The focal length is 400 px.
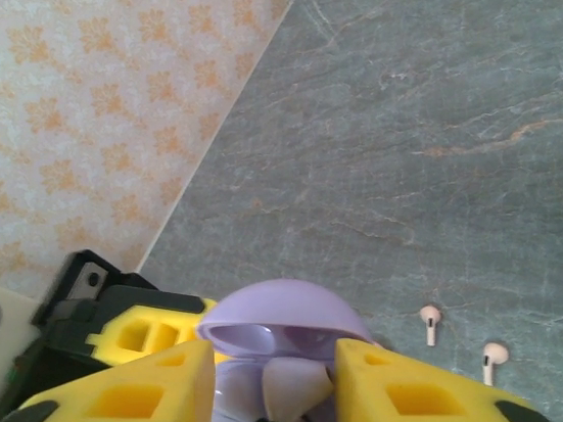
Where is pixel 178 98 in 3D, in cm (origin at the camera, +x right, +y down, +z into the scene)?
(-18.4, -20.1, 70.6)

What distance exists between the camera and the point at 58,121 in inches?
23.14

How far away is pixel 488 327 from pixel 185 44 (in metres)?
0.628

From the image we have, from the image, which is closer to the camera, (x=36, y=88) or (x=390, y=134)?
(x=390, y=134)

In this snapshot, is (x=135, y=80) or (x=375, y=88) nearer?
(x=375, y=88)

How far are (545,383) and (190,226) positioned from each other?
0.475 metres

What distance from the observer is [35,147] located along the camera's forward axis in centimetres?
57.6

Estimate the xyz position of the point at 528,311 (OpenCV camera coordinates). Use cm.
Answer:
(19.1, 7.7, 31.1)

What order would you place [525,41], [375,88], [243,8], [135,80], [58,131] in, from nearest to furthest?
[525,41] < [375,88] < [58,131] < [135,80] < [243,8]

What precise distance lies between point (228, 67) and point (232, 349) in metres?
0.727

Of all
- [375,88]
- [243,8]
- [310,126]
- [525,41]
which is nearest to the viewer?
[525,41]

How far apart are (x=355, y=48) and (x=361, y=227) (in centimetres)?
27.8

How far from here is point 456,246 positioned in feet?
1.196

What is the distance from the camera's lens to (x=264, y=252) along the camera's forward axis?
1.646 feet

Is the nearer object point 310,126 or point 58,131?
point 310,126

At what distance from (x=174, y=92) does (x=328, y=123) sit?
317mm

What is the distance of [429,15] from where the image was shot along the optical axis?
502mm

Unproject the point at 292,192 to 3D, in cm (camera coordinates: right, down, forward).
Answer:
(1.4, -2.4, 51.6)

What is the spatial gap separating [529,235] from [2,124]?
25.40 inches

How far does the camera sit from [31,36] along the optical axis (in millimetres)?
537

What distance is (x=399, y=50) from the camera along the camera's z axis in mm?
508

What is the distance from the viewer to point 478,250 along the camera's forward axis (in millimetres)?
352

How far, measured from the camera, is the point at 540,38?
40.1cm
